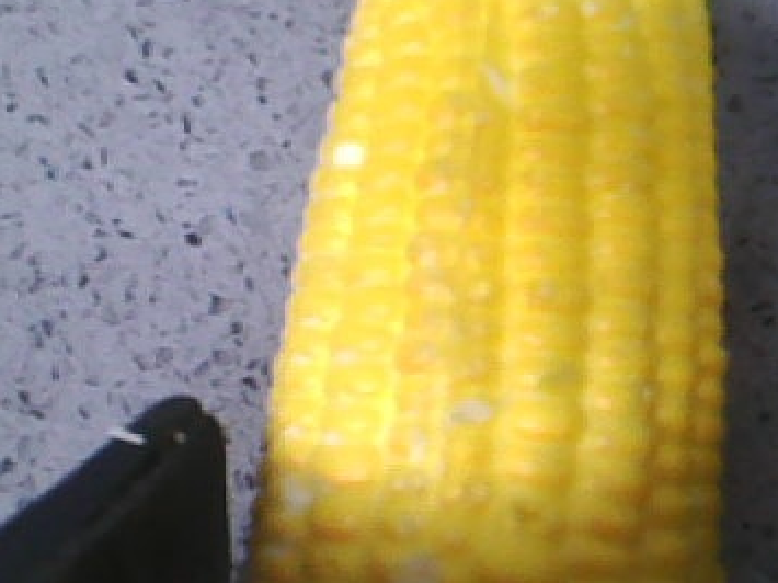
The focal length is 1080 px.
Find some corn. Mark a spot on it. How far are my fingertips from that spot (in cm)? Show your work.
Where the fingertips would meet: pixel (544, 470), depth ~ 11.7 cm
Corn: pixel (487, 533), depth ~ 10.4 cm
Ahead = object depth - fingertip depth = 10.4 - 11.7 = -1.3 cm
Right of the fingertips ~ -0.6 cm
Down from the fingertips ~ 0.2 cm
Distance = sqrt(ahead**2 + right**2 + down**2) = sqrt((-1.3)**2 + (-0.6)**2 + 0.2**2) = 1.4 cm
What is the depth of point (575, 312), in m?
0.111
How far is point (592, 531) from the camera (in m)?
0.103
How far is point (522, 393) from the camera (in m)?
0.107
